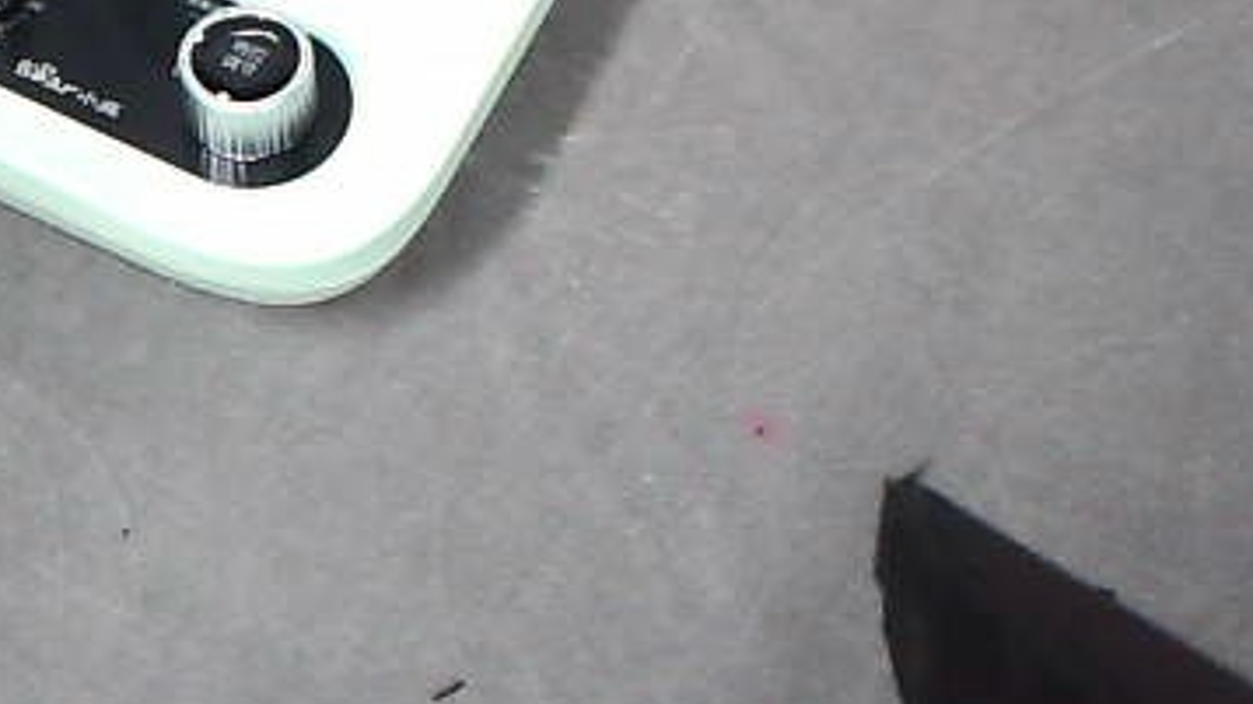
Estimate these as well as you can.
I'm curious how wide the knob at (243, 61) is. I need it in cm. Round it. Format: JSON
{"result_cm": 3}
